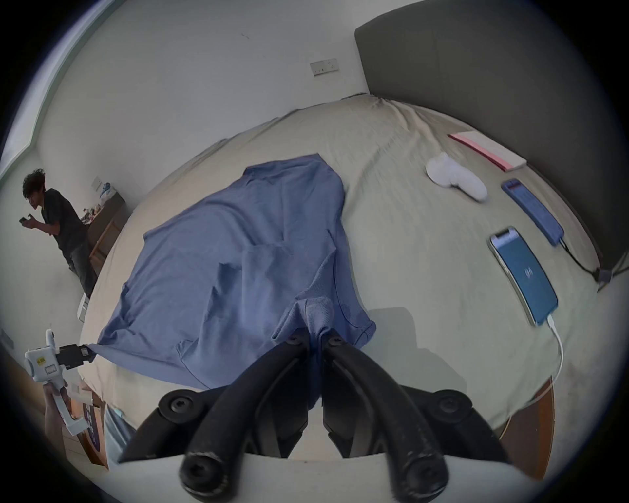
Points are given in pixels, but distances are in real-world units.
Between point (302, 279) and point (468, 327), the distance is 19.9 centimetres.
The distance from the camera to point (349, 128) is 54.1 centimetres.
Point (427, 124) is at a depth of 43.6 centimetres.
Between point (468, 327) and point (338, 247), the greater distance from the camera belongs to point (338, 247).
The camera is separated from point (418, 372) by 14.0 centimetres.
